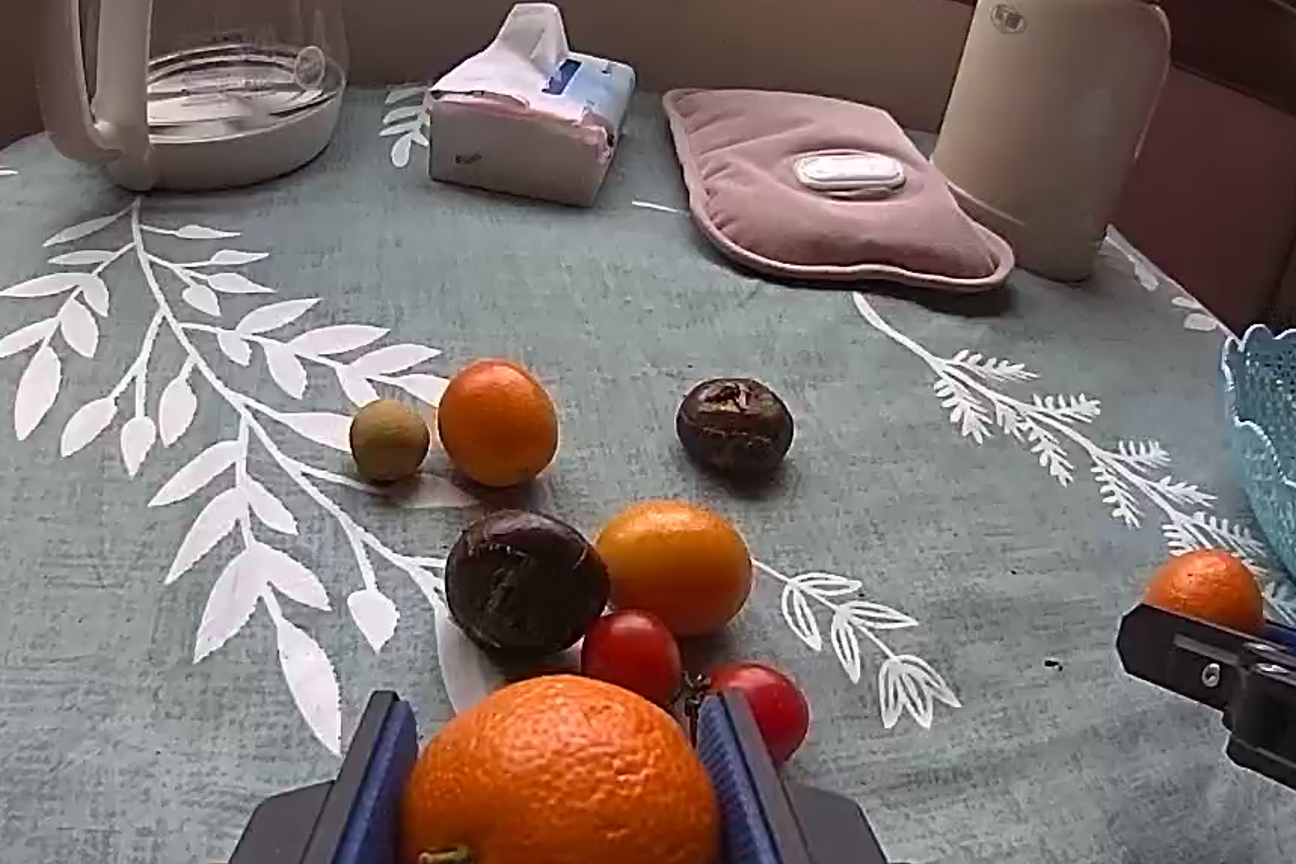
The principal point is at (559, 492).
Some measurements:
[request] Taking the camera as the origin, where is the pink pouch? Express it as x, y, z in meters along x right, y up, z backward.
[reply] (0.130, 0.152, -0.456)
